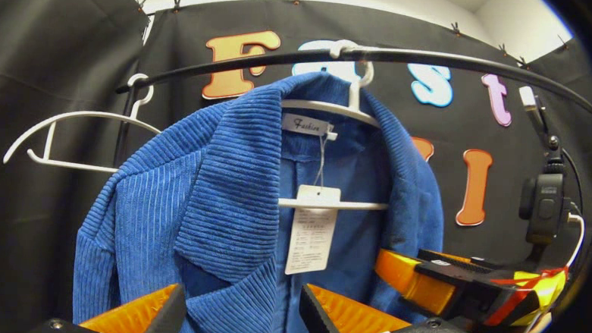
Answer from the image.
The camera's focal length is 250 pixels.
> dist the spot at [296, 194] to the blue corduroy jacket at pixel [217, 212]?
About 88 mm.
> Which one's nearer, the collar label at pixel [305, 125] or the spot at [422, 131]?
The collar label at pixel [305, 125].
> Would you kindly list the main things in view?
Blue garment, white hangers, dark rail, paper tag, colourful letters, black curtain, grippers, small camera
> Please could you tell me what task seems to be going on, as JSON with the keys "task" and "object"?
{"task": "handling a garment on a hanging rail", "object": "blue corduroy jacket"}
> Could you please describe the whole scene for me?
A blue corduroy garment hangs on a white hanger from a dark rail, with an empty white hanger to its left. Behind it is a black curtain with colourful letters on it. Orange and black gripper parts show along the bottom, and another device with an orange tip and a small camera is on the right.
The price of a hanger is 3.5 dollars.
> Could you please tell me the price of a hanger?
3.5 dollars
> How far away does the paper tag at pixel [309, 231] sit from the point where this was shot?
About 211 mm.
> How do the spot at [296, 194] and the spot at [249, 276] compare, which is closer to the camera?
The spot at [249, 276].
